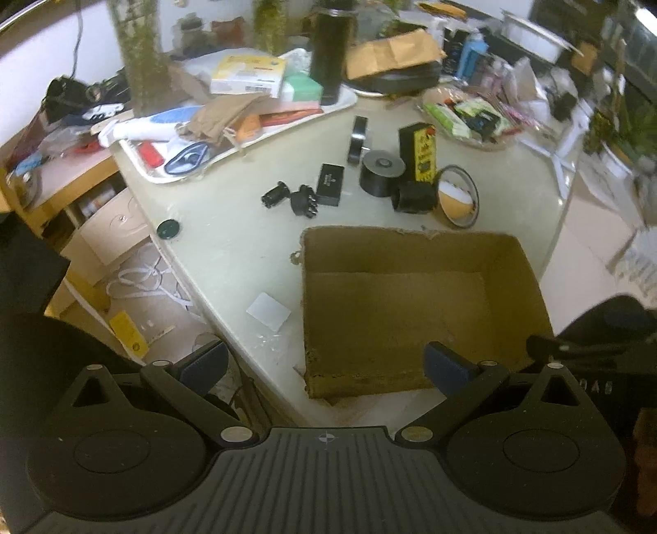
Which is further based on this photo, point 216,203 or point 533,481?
point 216,203

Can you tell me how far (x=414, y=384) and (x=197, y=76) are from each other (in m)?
0.579

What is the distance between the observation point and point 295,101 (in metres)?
0.465

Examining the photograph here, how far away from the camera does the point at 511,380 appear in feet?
0.266

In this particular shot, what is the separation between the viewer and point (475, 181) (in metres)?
0.459

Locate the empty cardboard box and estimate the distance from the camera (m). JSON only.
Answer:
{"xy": [415, 296], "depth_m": 0.321}

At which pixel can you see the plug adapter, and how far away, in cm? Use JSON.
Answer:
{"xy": [303, 199], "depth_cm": 35.0}

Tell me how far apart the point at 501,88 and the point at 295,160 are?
688 mm

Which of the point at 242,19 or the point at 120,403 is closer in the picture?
the point at 120,403

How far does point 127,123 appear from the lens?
39.6cm

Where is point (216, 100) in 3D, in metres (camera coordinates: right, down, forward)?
(-0.166, -0.262, 0.385)

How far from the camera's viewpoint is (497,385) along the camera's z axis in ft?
0.253

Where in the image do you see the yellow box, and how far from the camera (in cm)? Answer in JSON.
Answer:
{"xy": [421, 152], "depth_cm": 38.2}

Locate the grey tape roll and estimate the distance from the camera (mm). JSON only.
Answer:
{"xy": [380, 172], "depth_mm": 377}

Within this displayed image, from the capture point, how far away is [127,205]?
26.34 inches

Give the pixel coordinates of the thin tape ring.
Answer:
(459,195)

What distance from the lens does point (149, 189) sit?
14.94 inches

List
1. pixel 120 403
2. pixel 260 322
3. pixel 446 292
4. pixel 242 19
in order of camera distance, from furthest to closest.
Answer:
pixel 242 19 → pixel 446 292 → pixel 260 322 → pixel 120 403

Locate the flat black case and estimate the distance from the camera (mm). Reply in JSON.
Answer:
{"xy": [331, 184], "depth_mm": 387}

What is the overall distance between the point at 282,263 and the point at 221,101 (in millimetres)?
267

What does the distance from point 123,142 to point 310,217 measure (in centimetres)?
36.8

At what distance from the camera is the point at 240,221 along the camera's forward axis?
36.3cm

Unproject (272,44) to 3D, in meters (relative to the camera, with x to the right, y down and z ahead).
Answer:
(-0.108, -0.456, 0.476)
